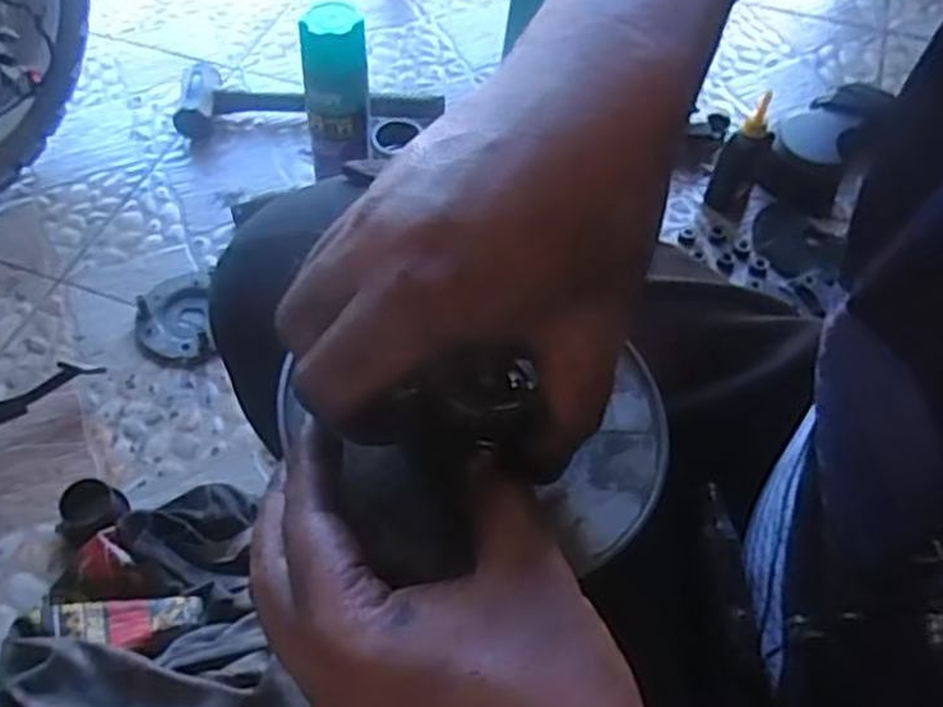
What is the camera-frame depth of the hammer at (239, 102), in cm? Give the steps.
Opposite edges: (177, 102), (445, 102)
True size across the view: about 35.0 cm
Size in the image = 445 - 177 = 268 px
Focal length: about 850 px
Distance from the camera = focal length * true size / size in the image = 850 * 35.0 / 268 = 111.0 cm
